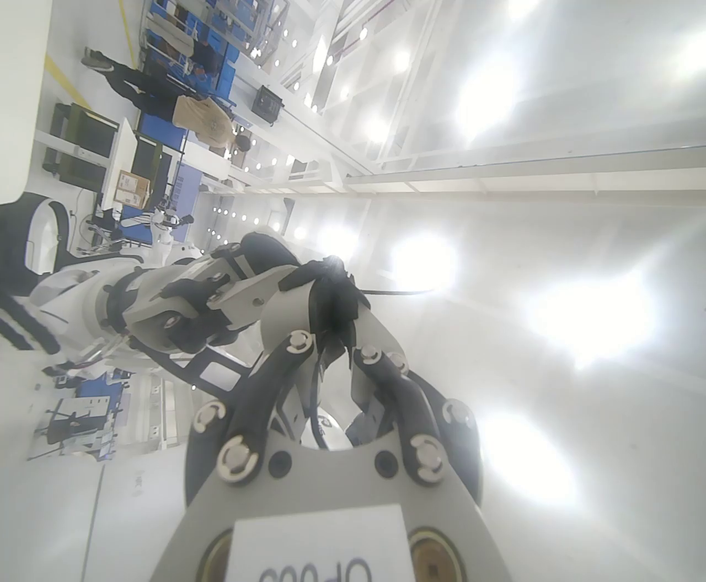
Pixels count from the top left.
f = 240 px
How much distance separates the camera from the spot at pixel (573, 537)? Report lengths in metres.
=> About 1.62 meters.
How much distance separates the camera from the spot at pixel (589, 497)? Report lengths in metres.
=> About 1.59 meters.
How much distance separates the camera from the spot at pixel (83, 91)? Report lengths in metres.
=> About 2.21 meters.
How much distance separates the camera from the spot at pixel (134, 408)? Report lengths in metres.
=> About 4.71 meters.
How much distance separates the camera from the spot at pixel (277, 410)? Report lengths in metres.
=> About 0.08 meters.
